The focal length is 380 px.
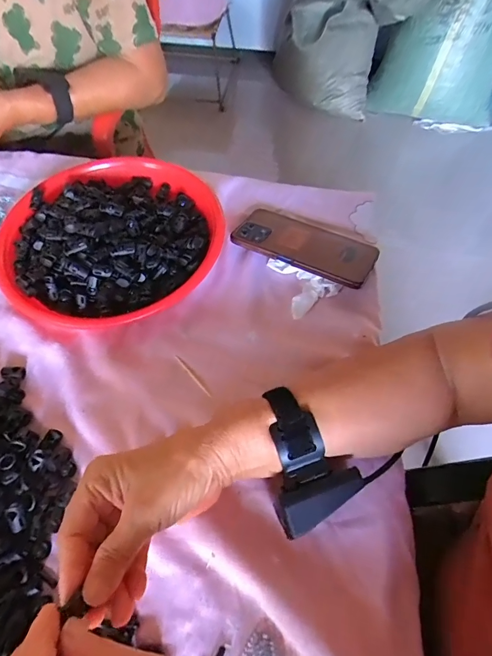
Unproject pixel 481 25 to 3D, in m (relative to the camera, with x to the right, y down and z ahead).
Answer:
(0.712, -0.914, 1.138)

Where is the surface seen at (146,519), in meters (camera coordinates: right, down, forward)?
(-0.063, 0.121, 0.237)

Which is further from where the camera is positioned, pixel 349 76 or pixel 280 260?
pixel 349 76

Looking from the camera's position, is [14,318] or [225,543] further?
[14,318]

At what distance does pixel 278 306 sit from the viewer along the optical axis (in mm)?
412

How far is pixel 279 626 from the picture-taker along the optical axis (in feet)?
0.893

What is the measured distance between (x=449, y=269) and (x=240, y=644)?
1.666m

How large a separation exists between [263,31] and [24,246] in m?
1.592

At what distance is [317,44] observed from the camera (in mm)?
1129

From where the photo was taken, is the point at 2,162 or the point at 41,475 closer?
the point at 41,475

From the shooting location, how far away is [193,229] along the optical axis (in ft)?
1.481

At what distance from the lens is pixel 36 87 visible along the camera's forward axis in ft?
1.736

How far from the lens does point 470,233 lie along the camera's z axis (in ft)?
5.015

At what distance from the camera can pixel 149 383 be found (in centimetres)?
36.4

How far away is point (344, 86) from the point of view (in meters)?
1.362

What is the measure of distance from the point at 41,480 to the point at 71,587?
12.2 centimetres

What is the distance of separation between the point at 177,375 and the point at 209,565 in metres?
0.164

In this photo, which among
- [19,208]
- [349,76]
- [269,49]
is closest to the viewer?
[19,208]

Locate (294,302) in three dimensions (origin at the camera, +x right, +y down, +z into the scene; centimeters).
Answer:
(5.2, -2.8, 40.3)

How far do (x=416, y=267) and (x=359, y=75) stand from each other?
793 mm

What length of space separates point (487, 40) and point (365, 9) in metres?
0.392

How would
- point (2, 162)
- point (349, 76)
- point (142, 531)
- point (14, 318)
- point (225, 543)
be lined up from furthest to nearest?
point (349, 76) > point (2, 162) > point (14, 318) > point (225, 543) > point (142, 531)

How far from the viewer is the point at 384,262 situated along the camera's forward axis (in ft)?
5.680
